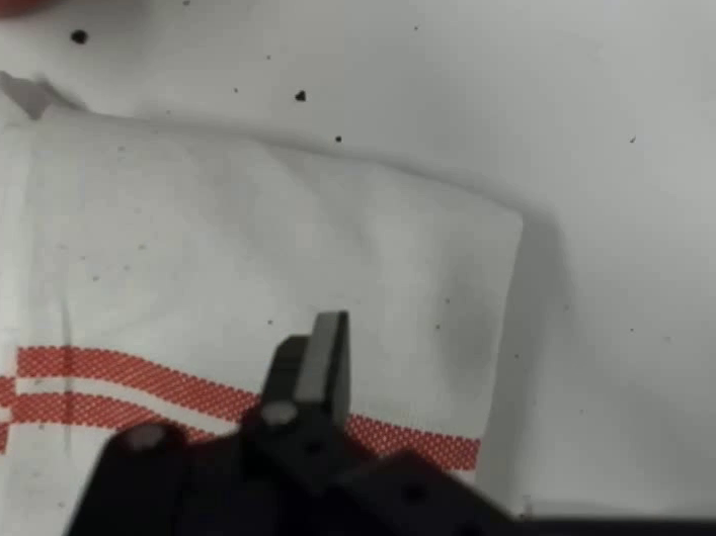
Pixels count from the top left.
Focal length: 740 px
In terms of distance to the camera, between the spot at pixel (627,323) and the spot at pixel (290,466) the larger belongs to the spot at pixel (627,323).
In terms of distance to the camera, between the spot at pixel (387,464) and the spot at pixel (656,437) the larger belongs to the spot at pixel (656,437).
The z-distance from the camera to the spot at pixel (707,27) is 233 mm.
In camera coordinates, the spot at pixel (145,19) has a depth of 246 mm.
